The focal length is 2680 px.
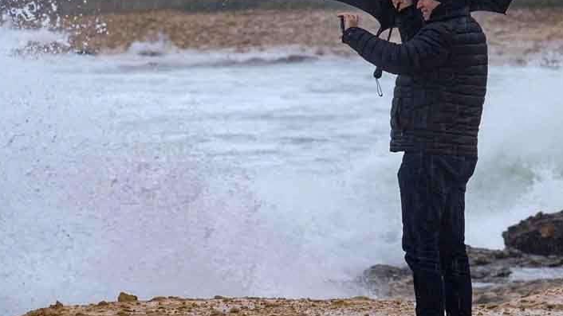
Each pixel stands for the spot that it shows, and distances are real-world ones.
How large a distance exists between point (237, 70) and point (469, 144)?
218 ft

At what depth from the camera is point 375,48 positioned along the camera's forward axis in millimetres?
9545

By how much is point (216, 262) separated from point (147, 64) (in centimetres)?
6064

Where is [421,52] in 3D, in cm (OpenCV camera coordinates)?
(49, -37, 941)

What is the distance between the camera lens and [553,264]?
20.1 metres

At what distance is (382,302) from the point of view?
14053 mm

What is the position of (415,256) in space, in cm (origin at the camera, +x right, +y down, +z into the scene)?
(49, 36, 983)

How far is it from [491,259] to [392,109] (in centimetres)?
1098

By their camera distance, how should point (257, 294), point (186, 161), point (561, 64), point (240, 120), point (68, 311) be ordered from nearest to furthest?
point (68, 311), point (257, 294), point (186, 161), point (240, 120), point (561, 64)

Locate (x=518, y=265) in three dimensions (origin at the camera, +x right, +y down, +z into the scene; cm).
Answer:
(178, 81, 2017)

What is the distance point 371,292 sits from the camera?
1882 cm

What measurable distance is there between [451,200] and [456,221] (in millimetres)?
144

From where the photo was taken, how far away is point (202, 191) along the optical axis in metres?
22.3

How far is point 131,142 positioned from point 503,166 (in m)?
6.14

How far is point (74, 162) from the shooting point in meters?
22.6

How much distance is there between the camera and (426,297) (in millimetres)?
9983

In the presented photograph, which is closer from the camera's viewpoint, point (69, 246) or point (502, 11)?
point (502, 11)

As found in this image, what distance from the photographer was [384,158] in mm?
33513

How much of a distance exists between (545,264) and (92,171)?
4.25 m

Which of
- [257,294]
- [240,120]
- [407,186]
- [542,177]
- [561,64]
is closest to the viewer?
[407,186]

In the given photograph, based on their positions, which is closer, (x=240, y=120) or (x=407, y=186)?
(x=407, y=186)

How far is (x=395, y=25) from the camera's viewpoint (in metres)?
10.1

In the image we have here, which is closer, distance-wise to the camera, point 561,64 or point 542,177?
point 542,177
